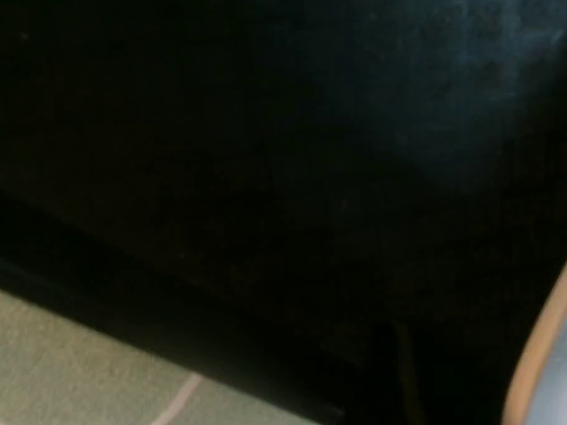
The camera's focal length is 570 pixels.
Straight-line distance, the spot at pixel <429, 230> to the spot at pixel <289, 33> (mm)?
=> 56mm
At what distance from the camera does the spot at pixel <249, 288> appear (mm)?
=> 134mm
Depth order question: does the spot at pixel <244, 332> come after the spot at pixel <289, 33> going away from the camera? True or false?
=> true
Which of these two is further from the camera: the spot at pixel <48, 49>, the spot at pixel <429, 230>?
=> the spot at pixel <429, 230>
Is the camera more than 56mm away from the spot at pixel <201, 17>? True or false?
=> true
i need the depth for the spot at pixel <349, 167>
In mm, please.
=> 125mm
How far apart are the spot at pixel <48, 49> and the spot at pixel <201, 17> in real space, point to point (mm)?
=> 28mm
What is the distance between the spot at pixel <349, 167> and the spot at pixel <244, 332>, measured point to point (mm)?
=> 46mm
